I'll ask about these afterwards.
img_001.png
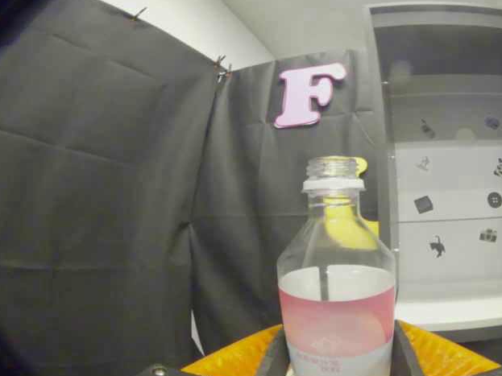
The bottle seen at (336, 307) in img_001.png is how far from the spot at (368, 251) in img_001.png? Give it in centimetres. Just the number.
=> 3.1
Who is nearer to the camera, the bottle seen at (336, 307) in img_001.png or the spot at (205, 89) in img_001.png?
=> bottle seen at (336, 307) in img_001.png
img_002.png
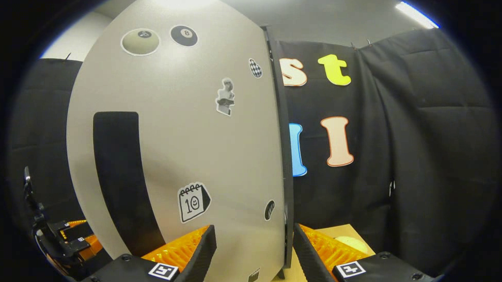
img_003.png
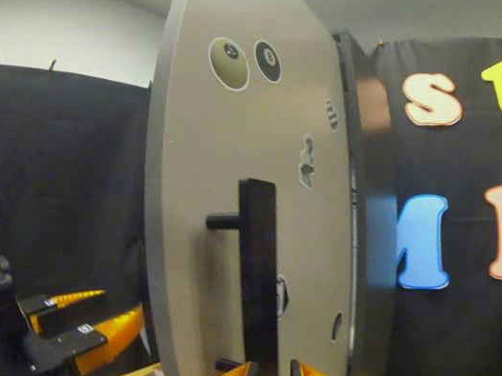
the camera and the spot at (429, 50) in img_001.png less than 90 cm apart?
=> yes
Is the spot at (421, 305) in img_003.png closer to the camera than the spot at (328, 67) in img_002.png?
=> yes
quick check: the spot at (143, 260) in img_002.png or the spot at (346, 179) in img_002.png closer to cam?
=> spot at (143, 260) in img_002.png
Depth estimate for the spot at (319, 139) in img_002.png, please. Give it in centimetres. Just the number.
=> 82.7
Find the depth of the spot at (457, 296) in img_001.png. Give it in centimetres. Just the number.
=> 31.4
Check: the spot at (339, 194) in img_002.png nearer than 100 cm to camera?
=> yes
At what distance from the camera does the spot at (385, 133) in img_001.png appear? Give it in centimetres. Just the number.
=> 28.9
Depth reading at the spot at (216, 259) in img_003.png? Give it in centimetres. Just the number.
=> 16.8
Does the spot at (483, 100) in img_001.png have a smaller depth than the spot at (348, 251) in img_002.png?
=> no
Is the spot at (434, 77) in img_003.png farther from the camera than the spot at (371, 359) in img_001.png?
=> yes
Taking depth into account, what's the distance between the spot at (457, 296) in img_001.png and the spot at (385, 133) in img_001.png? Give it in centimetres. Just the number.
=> 36.6
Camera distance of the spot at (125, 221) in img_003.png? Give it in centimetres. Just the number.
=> 110.6
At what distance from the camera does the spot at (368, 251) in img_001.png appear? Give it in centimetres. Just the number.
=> 9.7
